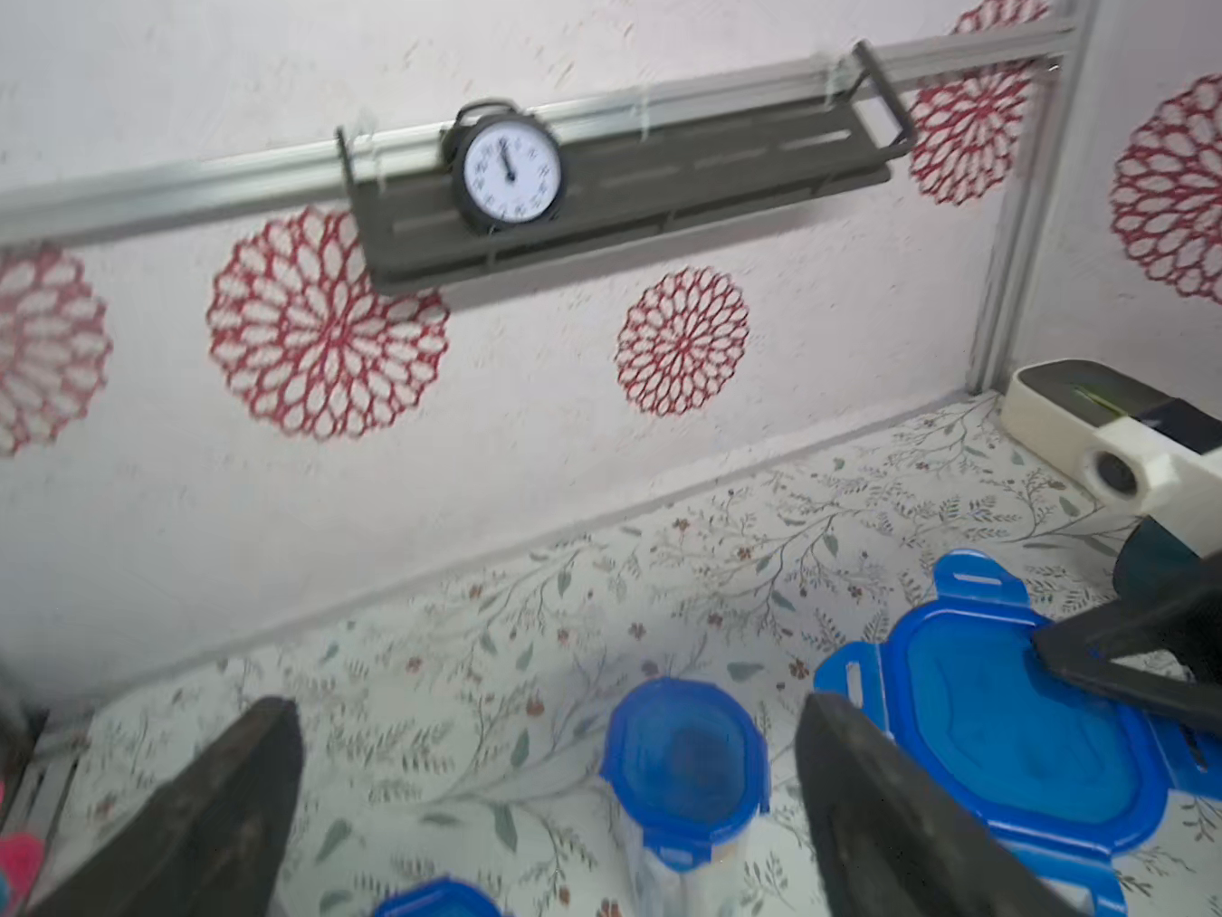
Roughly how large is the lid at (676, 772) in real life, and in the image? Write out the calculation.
Actual size ~ 8.2 cm
Opposite edges: (621, 805), (755, 726)
Apparent size = sqrt((755 - 621)**2 + (805 - 726)**2) = 156 px
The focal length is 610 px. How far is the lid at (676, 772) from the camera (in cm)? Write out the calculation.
Distance = focal length * actual size / apparent size = 610 * 8.2 / 156 = 32.1 cm
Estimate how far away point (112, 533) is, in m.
0.55
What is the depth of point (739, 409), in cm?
73.8
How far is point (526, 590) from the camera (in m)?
0.62
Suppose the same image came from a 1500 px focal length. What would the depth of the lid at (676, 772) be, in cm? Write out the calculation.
Distance = focal length * actual size / apparent size = 1500 * 8.2 / 156 = 78.8 cm
